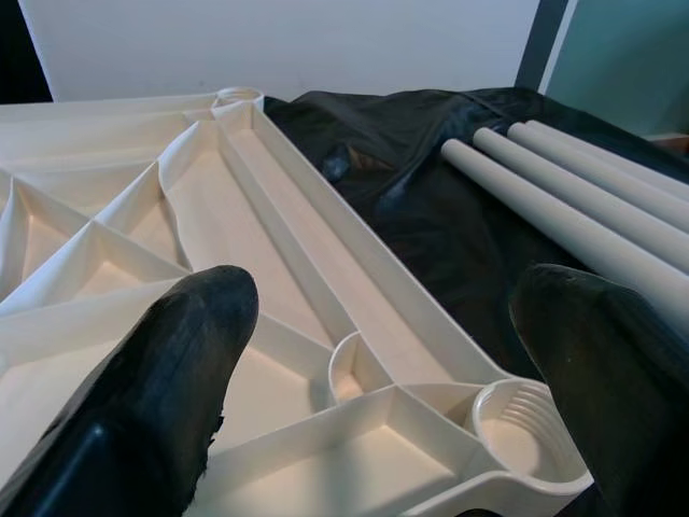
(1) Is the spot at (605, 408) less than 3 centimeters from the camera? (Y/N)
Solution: N
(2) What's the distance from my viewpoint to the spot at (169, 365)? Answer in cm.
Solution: Somewhere near 6.3 centimeters.
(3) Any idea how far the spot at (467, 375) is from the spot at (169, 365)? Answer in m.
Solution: About 0.168 meters apart.
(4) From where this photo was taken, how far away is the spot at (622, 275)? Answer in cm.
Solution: That's 30.3 centimeters.
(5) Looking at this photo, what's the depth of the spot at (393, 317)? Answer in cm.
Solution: I'd estimate 24.7 centimeters.
